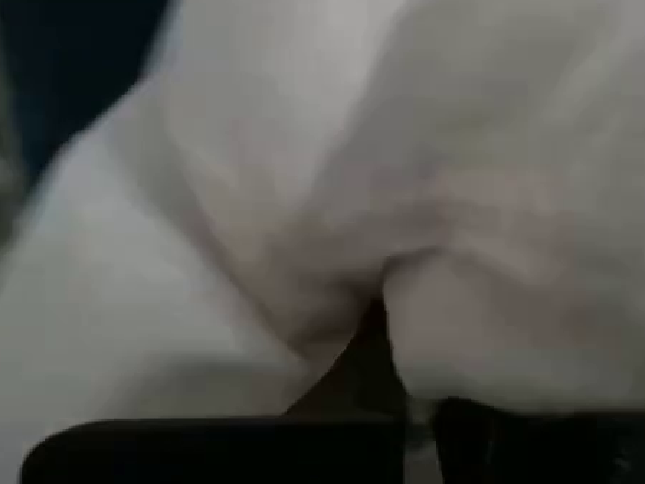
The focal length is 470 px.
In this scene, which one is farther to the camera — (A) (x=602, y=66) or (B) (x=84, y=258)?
(B) (x=84, y=258)

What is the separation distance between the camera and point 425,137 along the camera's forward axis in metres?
0.101

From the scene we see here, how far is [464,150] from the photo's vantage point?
0.099 m

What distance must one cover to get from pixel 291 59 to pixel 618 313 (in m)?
0.089

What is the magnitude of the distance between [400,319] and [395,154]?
37 mm

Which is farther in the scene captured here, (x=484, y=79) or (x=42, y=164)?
(x=42, y=164)

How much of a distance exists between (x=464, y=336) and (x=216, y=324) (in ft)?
0.195

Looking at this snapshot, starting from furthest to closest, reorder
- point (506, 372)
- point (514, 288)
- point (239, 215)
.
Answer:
point (239, 215) → point (514, 288) → point (506, 372)

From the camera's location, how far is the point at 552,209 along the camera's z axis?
0.294 ft

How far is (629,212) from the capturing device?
0.086 m

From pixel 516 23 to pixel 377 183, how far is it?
4.7cm

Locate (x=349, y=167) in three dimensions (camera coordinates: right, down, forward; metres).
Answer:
(0.006, -0.017, 0.107)

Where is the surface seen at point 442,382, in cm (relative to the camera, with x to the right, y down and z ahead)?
(2.1, 2.4, 7.8)

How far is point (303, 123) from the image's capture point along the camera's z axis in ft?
0.360

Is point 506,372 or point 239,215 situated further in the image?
point 239,215

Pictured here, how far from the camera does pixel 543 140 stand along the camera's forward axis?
9.6 centimetres

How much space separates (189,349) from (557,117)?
3.90 inches

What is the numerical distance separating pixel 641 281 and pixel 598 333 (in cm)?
1.3

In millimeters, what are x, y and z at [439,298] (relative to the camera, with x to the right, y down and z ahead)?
(24, 12, 94)

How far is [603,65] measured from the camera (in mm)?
95

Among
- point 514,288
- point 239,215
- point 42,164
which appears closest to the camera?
point 514,288

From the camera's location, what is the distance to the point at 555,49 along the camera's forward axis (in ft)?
0.323

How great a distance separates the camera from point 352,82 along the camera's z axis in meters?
0.109
